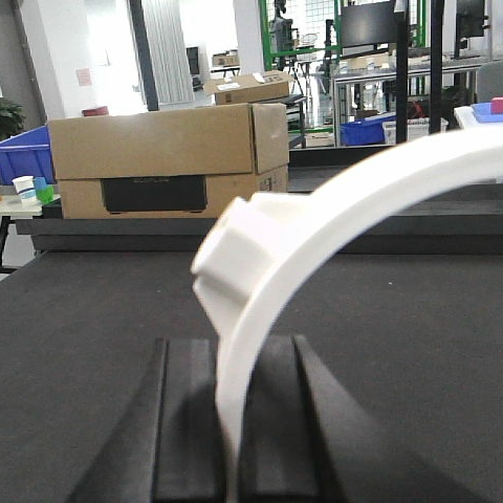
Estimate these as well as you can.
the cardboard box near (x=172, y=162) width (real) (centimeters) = 21.4
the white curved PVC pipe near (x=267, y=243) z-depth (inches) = 3.4
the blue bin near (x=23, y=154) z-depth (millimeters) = 1805
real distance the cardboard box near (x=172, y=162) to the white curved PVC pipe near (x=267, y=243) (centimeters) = 96.5
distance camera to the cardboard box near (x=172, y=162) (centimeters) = 103.3
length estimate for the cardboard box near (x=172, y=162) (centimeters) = 50.9
